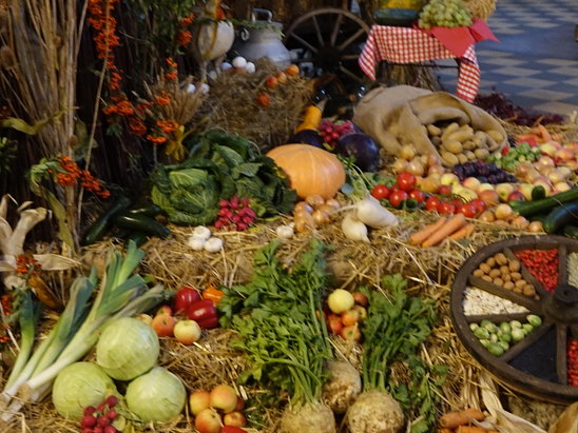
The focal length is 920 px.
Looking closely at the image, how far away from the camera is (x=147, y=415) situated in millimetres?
3014

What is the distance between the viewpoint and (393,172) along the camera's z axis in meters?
4.55

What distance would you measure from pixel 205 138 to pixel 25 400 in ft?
4.95

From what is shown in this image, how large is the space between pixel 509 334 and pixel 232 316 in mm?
965

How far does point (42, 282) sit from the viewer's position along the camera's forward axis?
328 centimetres

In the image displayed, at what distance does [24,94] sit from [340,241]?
1318 mm

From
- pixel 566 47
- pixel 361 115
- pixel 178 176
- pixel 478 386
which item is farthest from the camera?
pixel 566 47

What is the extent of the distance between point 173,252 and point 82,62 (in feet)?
2.67

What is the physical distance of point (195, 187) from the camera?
378cm

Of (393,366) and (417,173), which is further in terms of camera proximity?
(417,173)

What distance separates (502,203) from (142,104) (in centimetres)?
160

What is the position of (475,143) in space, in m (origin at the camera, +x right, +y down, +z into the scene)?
(0.96, -0.37, 4.78)

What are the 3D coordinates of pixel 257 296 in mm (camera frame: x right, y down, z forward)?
(-111, 283, 3266)

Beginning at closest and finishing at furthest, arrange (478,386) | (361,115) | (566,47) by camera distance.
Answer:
1. (478,386)
2. (361,115)
3. (566,47)

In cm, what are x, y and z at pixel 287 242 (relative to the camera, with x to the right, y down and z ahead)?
(-1, 10, 360)

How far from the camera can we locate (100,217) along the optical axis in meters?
3.65

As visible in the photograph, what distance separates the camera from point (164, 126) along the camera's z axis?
3.88 m

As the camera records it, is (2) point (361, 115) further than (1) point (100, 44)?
Yes

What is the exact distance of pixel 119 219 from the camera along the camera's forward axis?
363 cm

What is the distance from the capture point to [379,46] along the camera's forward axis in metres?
5.54

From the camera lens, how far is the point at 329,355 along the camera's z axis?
10.4 feet

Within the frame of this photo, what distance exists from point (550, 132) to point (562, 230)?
1.77 meters

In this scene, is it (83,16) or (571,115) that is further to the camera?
(571,115)
